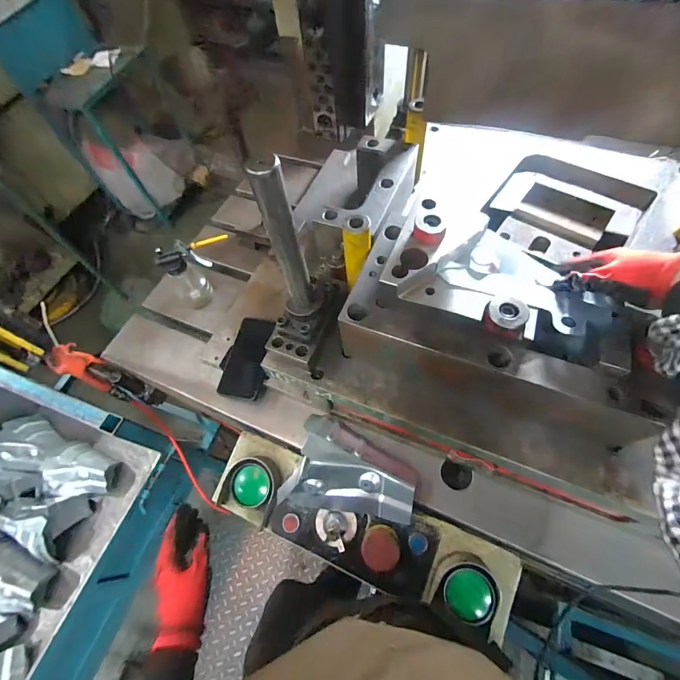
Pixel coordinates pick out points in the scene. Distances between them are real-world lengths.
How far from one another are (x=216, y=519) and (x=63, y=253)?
201.8 cm

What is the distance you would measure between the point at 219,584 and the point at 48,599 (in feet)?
1.50

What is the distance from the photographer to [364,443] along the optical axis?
1.858 feet

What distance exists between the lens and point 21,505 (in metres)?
0.96

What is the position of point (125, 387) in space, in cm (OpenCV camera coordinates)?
(-49.8, 11.0, 79.3)

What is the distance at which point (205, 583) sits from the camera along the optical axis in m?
0.43

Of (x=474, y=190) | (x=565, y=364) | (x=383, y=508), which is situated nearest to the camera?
(x=565, y=364)

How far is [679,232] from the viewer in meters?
0.58

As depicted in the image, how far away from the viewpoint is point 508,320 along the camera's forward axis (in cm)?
37.8

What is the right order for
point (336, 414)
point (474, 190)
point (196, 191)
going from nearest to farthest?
point (336, 414), point (474, 190), point (196, 191)

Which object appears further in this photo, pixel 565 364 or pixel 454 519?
pixel 454 519

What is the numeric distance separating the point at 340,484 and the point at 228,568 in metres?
0.89

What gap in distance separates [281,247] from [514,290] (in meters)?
0.28

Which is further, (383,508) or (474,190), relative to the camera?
(474,190)

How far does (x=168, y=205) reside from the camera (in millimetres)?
2502

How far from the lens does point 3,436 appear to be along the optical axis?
1030mm

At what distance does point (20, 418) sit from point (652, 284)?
1.51 m

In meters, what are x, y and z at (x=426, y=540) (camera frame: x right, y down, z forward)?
(0.133, 0.311, 0.528)

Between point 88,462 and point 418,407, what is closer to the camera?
point 418,407

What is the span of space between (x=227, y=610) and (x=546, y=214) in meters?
1.44

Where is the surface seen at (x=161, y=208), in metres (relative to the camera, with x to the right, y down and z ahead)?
(-1.293, -0.955, 2.473)

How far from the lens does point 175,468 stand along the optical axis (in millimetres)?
975

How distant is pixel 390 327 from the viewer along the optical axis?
431 millimetres
